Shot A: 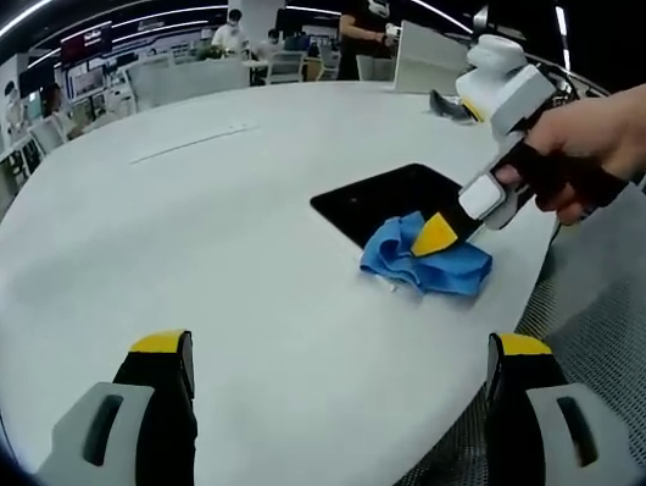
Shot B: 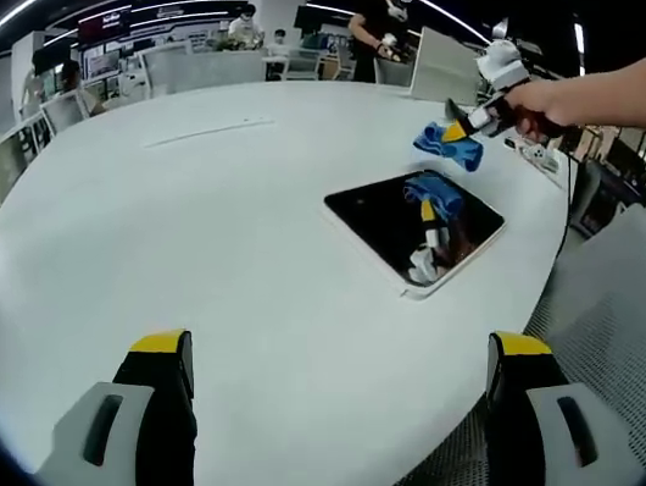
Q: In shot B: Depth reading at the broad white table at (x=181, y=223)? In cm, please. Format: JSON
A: {"result_cm": 26.8}
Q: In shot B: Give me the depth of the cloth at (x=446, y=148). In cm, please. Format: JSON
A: {"result_cm": 35.9}
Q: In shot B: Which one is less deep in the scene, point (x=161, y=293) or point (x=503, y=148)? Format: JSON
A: {"result": "point (x=161, y=293)"}
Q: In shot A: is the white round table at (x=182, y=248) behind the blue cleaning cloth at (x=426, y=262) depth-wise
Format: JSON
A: {"result": true}
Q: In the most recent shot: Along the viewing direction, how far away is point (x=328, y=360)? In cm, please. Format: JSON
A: {"result_cm": 17.6}
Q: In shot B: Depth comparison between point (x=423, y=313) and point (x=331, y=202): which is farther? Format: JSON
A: {"result": "point (x=331, y=202)"}
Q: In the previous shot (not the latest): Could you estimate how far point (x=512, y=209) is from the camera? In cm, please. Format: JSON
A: {"result_cm": 16.3}
